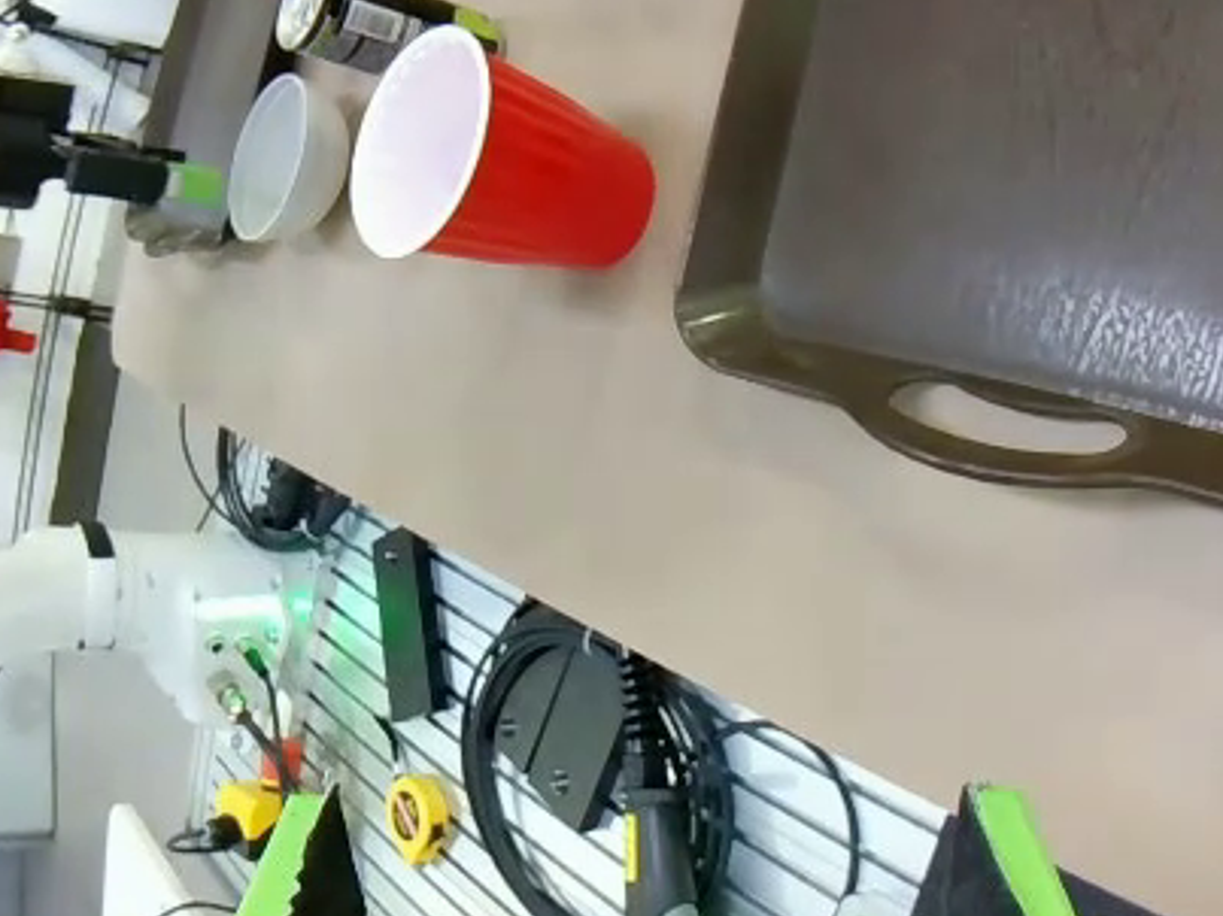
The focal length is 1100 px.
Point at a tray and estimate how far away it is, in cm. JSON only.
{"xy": [1112, 113], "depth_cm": 32.0}
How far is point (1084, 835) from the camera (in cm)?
31.8
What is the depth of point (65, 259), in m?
3.70
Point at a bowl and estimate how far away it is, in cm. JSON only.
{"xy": [295, 144], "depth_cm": 67.8}
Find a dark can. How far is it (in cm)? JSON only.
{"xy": [350, 19], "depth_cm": 50.9}
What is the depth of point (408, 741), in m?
0.85
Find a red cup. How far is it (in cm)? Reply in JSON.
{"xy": [484, 165], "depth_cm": 40.0}
